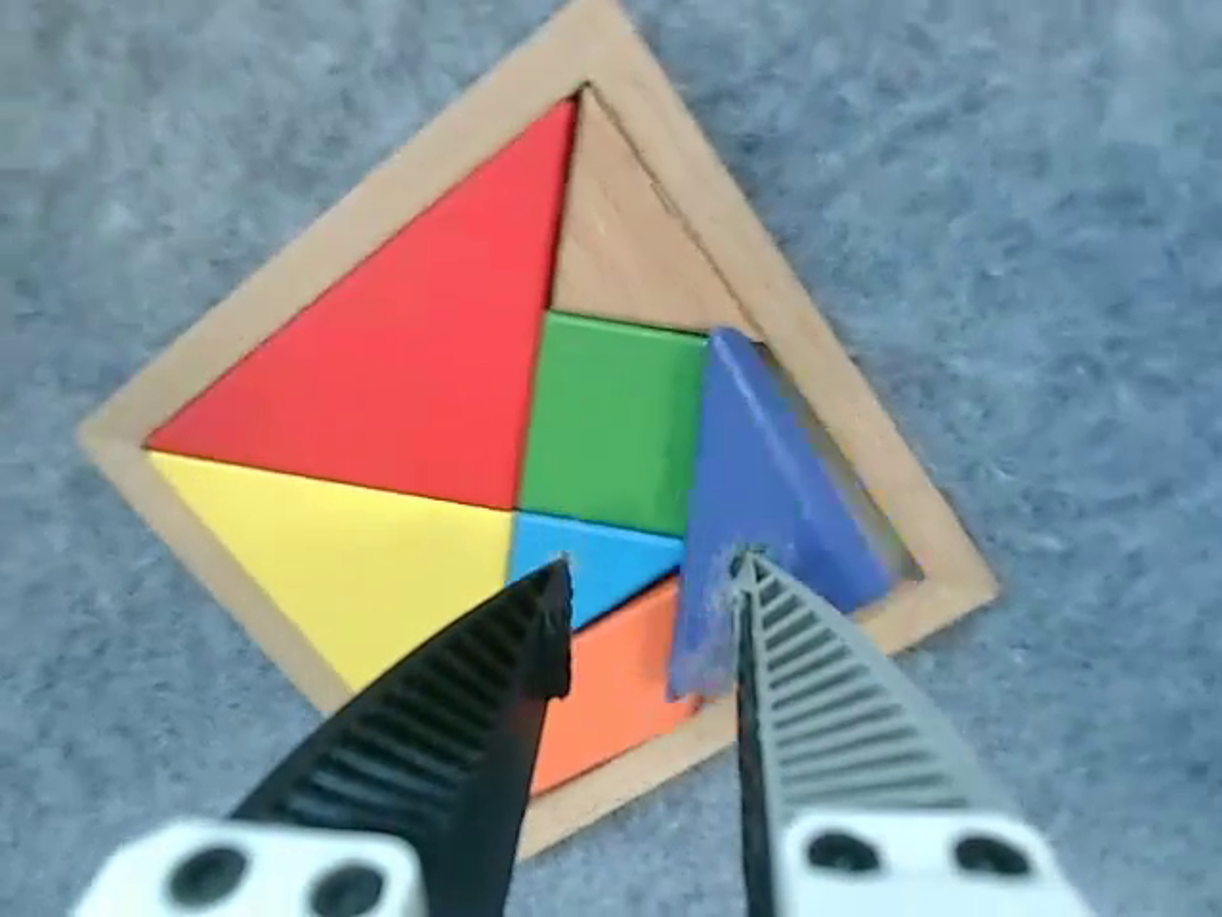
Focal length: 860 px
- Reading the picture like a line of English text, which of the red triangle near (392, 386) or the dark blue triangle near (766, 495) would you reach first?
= the red triangle
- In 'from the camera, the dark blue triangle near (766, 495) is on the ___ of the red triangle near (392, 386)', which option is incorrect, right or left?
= left
